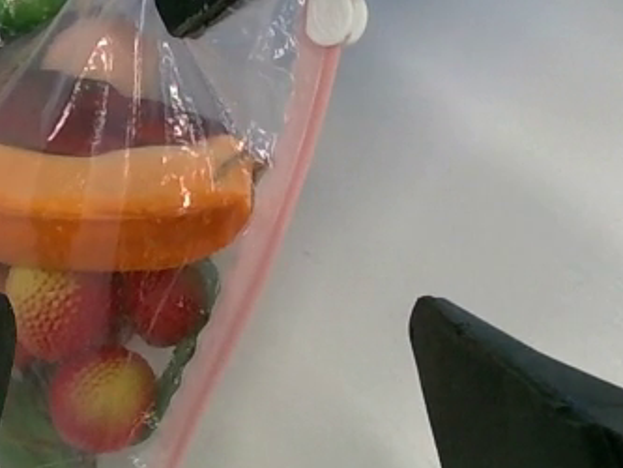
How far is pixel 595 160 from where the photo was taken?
12.71 inches

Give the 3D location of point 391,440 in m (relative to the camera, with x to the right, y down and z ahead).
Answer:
(0.031, 0.082, 0.294)

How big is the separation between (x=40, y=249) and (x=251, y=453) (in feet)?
0.431

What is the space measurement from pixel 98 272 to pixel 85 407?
0.051m

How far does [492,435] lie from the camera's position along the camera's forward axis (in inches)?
4.50

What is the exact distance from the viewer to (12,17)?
10.04 inches

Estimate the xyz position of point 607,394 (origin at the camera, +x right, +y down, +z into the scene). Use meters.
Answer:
(0.039, 0.021, 0.101)

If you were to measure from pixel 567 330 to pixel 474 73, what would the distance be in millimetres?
122

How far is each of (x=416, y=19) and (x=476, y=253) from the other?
4.76 inches

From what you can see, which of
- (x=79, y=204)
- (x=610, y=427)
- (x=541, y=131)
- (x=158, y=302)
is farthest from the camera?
(x=541, y=131)

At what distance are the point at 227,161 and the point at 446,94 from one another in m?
0.157

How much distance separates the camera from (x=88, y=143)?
0.218 m

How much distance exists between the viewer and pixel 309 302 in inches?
12.49

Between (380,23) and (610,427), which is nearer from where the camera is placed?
(610,427)

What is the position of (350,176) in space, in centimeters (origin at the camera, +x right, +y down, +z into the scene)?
(1.7, -2.6, 33.4)

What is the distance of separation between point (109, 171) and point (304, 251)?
128mm

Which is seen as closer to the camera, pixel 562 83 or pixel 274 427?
pixel 274 427

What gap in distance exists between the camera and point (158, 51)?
0.229 meters

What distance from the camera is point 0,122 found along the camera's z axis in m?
0.228

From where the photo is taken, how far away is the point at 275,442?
11.77 inches

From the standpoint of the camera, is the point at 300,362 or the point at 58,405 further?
the point at 300,362

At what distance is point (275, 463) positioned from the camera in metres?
0.296

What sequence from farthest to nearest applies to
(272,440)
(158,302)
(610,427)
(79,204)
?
(272,440) > (158,302) > (79,204) > (610,427)
